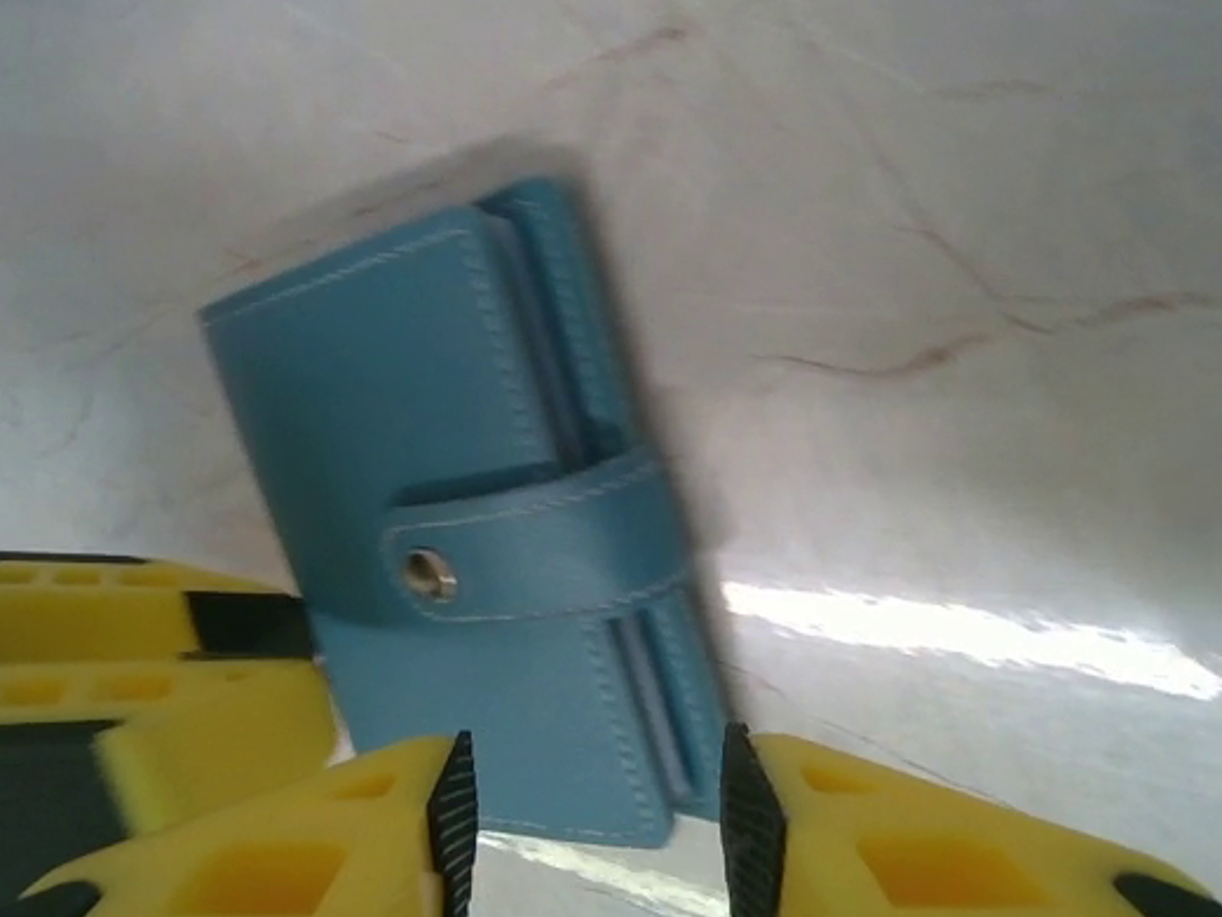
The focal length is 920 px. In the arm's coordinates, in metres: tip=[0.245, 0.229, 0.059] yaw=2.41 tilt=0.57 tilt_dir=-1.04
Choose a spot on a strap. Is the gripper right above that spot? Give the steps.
Strap: pixel (575, 547)
Where the gripper would land: (780, 582)
Error right in the image ≈ -0.025 m
Error up in the image ≈ 0.006 m
Image right, in the arm's axes = (cos(yaw), sin(yaw)) = (cos(2.41), sin(2.41)) = (-0.744, 0.668)
Image up, in the arm's axes = (-sin(yaw), cos(yaw)) = (-0.668, -0.744)
Move = error right × image right + error up × image up = -0.025 × (-0.744, 0.668) + 0.006 × (-0.668, -0.744) = (0.015, -0.021) m
Goal = tip + move = (0.245, 0.229) + (0.015, -0.021) = (0.260, 0.208) m
Length of the move = √(0.015² + (-0.021)²) = 0.026 m
Lined up (within 0.02 m)? 0.026 ≥ 0.02, so no
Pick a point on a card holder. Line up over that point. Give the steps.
Card holder: pixel (465, 488)
Where the gripper would land: (780, 582)
Error right in the image ≈ -0.045 m
Error up in the image ≈ 0.012 m
Image right, in the arm's axes = (cos(yaw), sin(yaw)) = (cos(2.41), sin(2.41)) = (-0.744, 0.668)
Image up, in the arm's axes = (-sin(yaw), cos(yaw)) = (-0.668, -0.744)
Move = error right × image right + error up × image up = -0.045 × (-0.744, 0.668) + 0.012 × (-0.668, -0.744) = (0.025, -0.039) m
Goal = tip + move = (0.245, 0.229) + (0.025, -0.039) = (0.270, 0.190) m
Length of the move = √(0.025² + (-0.039)²) = 0.046 m
Lined up already (within 0.02 m)? 0.046 ≥ 0.02, so no
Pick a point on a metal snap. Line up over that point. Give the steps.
Metal snap: pixel (430, 573)
Where the gripper would land: (780, 582)
Error right in the image ≈ -0.052 m
Error up in the image ≈ -0.004 m
Image right, in the arm's axes = (cos(yaw), sin(yaw)) = (cos(2.41), sin(2.41)) = (-0.744, 0.668)
Image up, in the arm's axes = (-sin(yaw), cos(yaw)) = (-0.668, -0.744)
Move = error right × image right + error up × image up = -0.052 × (-0.744, 0.668) + (-0.004) × (-0.668, -0.744) = (0.041, -0.032) m
Goal = tip + move = (0.245, 0.229) + (0.041, -0.032) = (0.286, 0.197) m
Length of the move = √(0.041² + (-0.032)²) = 0.052 m
Lined up already (within 0.02 m)? 0.052 ≥ 0.02, so no
